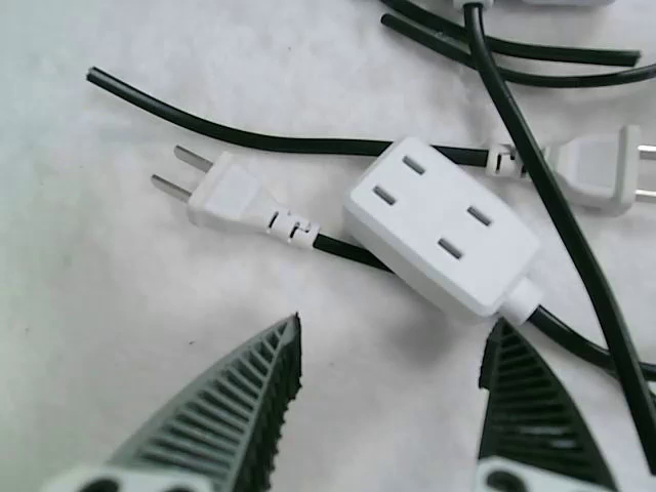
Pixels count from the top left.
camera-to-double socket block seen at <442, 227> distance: 11.0 centimeters
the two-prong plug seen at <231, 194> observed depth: 13.0 centimeters
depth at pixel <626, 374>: 10.1 centimeters
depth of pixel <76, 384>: 14.0 centimeters
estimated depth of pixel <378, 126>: 13.5 centimeters
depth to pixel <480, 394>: 12.6 centimeters
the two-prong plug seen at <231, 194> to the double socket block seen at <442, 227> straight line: 5.8 centimeters
